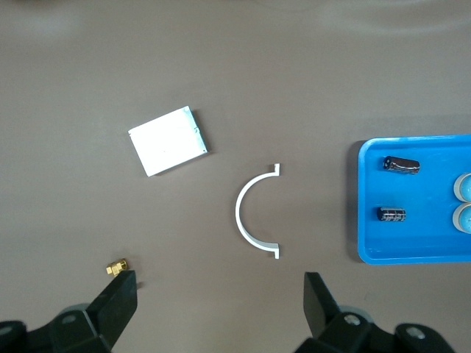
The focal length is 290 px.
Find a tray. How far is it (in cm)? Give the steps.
Position in the image: (427, 238)
Edges: (414, 137), (414, 262)
Size in the image = 262 − 137 = 125 px
Physical size ≈ 26.4 cm
Distance = focal length × physical size / size in the image = 290 × 26.4 / 125 = 61.2 cm
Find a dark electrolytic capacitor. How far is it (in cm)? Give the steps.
Position in the image: (393, 163)
Edges: (383, 162), (419, 167)
Size in the image = √((419 − 383)² + (167 − 162)²) = 36 px
Physical size ≈ 7.1 cm
Distance = focal length × physical size / size in the image = 290 × 7.1 / 36 = 57.2 cm
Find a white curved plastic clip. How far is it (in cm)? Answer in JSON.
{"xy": [268, 246], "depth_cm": 60.0}
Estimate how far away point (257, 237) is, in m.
0.618
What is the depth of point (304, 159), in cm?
60.2
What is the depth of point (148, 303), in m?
0.633
